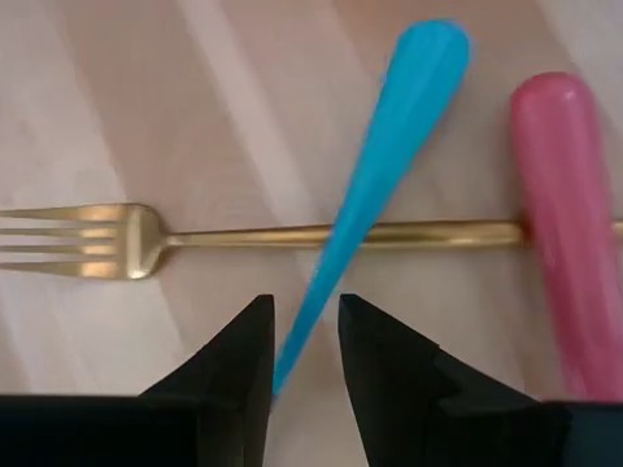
Which side of the gold fork @ (x=122, y=239) are the gripper jaws on in the image, right or left?
right
The blue handle @ (x=431, y=60) is the destination. Which way should the gold fork @ (x=122, y=239) be pushed: left or right?
right
Direction in the image for moving the blue handle @ (x=431, y=60) to the gold fork @ (x=122, y=239)? Answer up or down.
down
